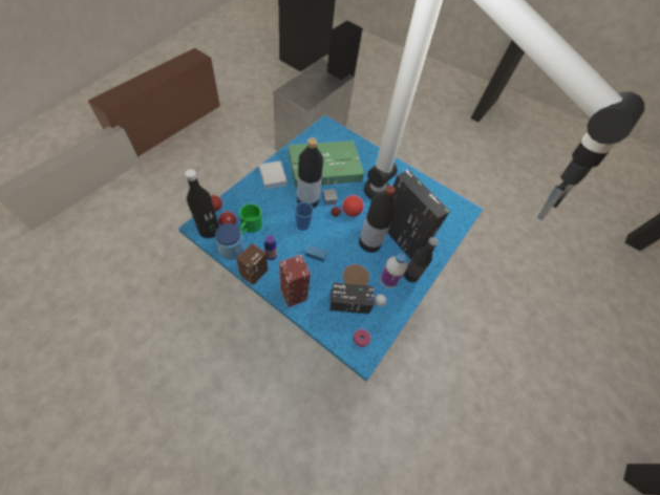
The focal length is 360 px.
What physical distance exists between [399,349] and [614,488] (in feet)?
3.906

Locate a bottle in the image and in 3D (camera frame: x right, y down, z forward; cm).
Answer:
(310, 174), at (-6.8, -25.3, 123.3)

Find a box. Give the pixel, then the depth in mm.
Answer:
[294, 280], 1025 mm

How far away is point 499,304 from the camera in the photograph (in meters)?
2.196

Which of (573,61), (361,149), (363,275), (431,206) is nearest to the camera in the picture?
(573,61)

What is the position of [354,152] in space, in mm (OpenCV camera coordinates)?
(104, -407, 1524)

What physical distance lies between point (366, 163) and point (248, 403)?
1292 millimetres

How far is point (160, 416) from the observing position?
1.698m

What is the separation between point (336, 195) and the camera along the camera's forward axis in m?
1.412

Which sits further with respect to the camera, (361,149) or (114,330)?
(114,330)

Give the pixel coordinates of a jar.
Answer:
(229,241)

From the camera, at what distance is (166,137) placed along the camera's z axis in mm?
2614

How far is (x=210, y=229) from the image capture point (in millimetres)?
1248

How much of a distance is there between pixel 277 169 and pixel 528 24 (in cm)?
95.8

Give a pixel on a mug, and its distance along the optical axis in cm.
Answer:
(251, 214), 134.5 cm

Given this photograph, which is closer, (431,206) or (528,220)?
(431,206)

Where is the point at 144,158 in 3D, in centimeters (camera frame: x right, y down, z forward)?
(-130.8, -62.6, 251.1)

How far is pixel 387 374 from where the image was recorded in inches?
75.09

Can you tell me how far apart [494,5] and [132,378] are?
204.4cm

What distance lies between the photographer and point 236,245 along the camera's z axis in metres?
1.190

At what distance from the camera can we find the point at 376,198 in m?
1.135
